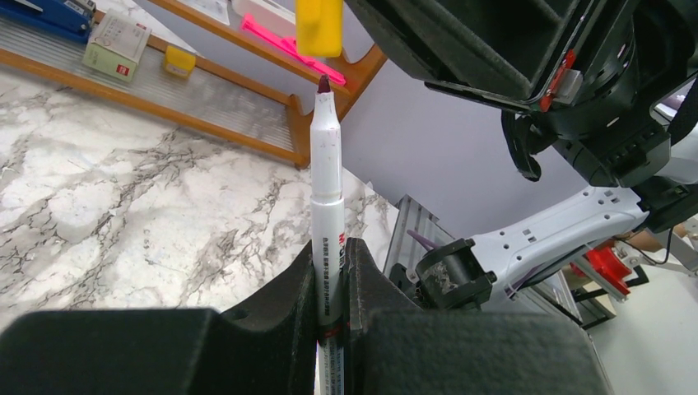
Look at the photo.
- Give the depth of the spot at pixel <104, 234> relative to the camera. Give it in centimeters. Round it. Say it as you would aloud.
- thirty-four centimetres
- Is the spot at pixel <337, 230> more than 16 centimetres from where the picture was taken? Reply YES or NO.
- NO
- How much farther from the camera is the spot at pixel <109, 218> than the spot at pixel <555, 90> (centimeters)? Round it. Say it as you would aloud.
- twenty-three centimetres
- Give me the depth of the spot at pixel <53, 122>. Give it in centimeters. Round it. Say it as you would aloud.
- thirty-eight centimetres
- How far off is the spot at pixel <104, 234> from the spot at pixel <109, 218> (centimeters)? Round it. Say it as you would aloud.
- two centimetres
